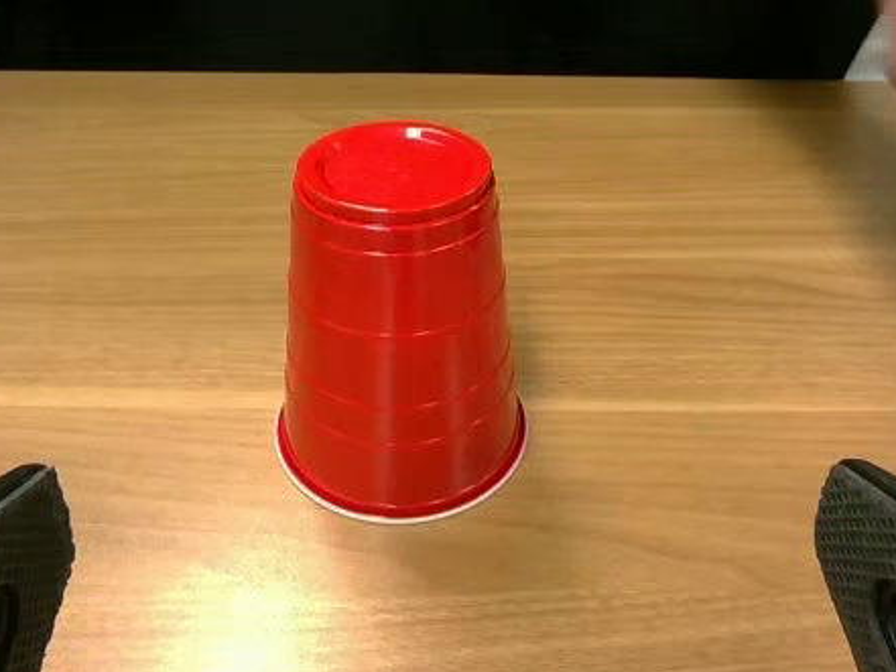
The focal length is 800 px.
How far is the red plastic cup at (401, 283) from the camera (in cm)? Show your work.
Actual size ≈ 13.7 cm
Edges: (401, 122), (401, 520)
Size in the image = 520 - 122 = 398 px
Depth = focal length × actual size / size in the image = 800 × 13.7 / 398 = 27.5 cm
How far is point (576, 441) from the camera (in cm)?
30.2
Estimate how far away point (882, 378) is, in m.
0.33
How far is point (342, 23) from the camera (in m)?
0.66
